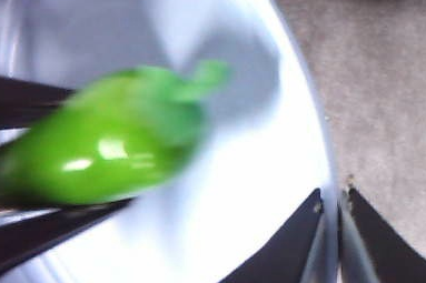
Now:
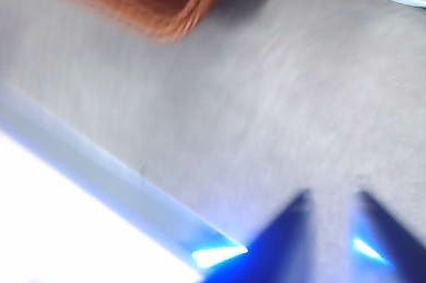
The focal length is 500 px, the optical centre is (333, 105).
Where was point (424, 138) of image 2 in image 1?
[395, 197]
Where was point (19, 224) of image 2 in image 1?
out of view
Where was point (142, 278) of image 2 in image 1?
out of view
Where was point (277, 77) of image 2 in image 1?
hidden
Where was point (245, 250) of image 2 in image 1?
on the gripper
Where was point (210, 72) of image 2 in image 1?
hidden
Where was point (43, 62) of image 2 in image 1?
out of view
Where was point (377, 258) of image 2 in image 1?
on the gripper
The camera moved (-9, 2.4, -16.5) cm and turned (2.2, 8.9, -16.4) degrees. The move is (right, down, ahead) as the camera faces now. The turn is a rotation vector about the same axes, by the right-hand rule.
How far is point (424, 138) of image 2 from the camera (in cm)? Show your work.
Match in image 1: (395, 197)
Lens distortion: small
With the camera's turn undone = (395, 197) rotated by (-2.2, -8.9, 16.4) degrees = (287, 219)
Disparity in x = 287 - 424 = -137 px
Pixels from centre = 287 - 333 = -46 px
Depth = (focal length * move right - pixels from centre * move ahead) / disparity = (500 * (-9) - (-46) * (-16.5)) / (-137) = (-4500 - 759) / (-137) = -5259 / (-137) = 38.4 cm
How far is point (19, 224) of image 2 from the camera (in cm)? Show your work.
Match in image 1: out of view, so can't triangulate
Depth ≈ 49.5 cm
